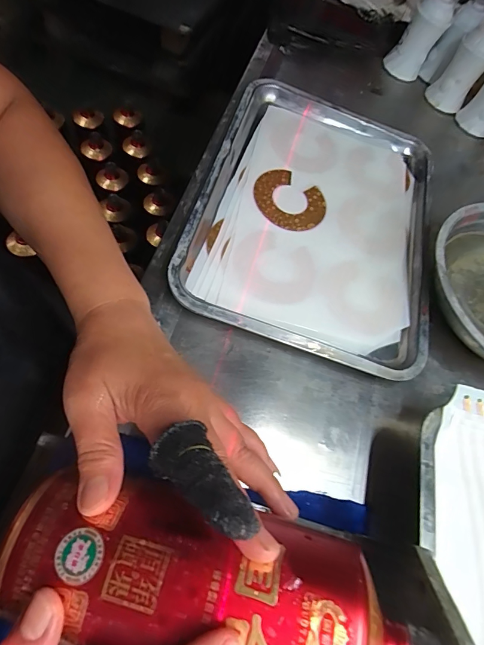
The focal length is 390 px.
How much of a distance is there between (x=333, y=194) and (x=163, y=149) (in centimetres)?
141.1

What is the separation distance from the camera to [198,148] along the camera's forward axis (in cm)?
157.4

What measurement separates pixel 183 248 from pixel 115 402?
0.609 ft

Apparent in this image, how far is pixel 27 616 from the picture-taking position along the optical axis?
0.544 feet

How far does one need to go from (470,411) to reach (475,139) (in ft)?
1.563

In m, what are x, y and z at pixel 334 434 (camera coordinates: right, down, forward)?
(0.081, 0.098, 0.344)

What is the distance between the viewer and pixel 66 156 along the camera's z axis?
0.309 m

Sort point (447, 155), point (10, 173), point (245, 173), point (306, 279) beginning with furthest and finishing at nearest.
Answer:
point (447, 155), point (245, 173), point (306, 279), point (10, 173)

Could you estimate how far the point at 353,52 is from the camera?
1.965 feet

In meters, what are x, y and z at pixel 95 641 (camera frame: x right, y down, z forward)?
(-0.063, 0.137, 0.173)

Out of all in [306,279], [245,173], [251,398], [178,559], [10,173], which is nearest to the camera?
[178,559]

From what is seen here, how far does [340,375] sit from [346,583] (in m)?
0.203

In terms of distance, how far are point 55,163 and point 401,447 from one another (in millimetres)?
369

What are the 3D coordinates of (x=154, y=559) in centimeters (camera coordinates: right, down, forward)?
(-3.9, 10.4, 17.6)

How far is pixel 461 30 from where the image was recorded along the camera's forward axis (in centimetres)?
54.9

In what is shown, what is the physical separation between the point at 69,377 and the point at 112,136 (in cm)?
99.8

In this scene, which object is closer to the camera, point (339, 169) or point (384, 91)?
point (339, 169)

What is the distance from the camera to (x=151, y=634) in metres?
0.166

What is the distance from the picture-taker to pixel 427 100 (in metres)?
0.592

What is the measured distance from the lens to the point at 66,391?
0.215 metres

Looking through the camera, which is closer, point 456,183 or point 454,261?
point 454,261

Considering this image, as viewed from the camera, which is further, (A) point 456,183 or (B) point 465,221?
(A) point 456,183

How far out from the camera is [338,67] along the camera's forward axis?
58.0 cm
